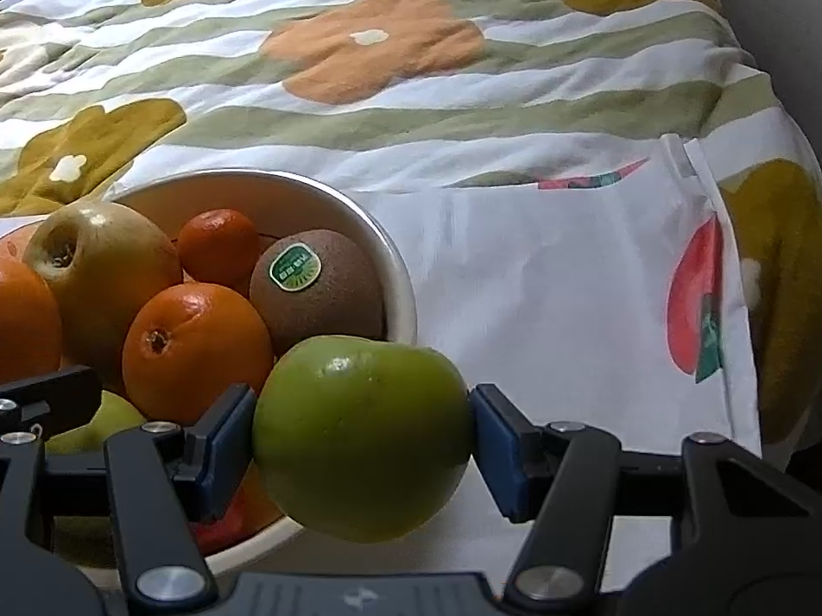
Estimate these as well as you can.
If the green apple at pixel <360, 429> and the large orange at pixel <198, 339> traded places, would the large orange at pixel <198, 339> end up to the left or right of the green apple?
Answer: right
Using a heat-style depth colormap where near is light and far is dark, would the large orange at pixel <198, 339> or the green apple be the darker patch? Answer the green apple or the large orange at pixel <198, 339>.
Answer: the large orange
Which side of the large orange at pixel <198, 339>, left or right from the camera's view, can a gripper come in from sideways with no risk of bumping the green apple?
Answer: left
Should a rope on the bowl at pixel <279, 203> be pulled leftwards to centre it in the frame?
Answer: no
A list sorted from nearest to farthest from the camera puts the green apple before the large orange at pixel <198, 339>. Is that order correct or wrong?
Answer: correct
